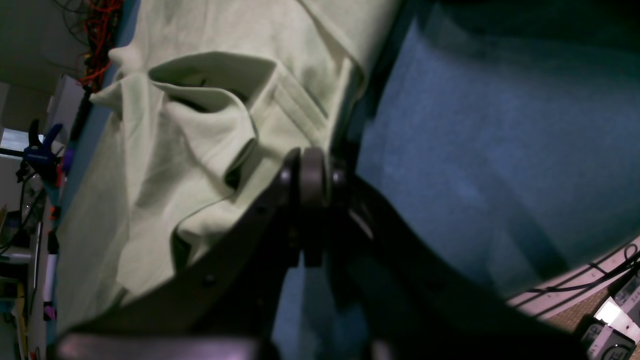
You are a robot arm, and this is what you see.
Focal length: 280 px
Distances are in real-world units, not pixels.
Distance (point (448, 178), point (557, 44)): 59 mm
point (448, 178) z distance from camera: 116 mm
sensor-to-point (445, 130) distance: 120 mm
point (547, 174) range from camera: 94 mm
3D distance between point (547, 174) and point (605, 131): 20 mm
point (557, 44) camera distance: 97 mm
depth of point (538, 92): 99 mm
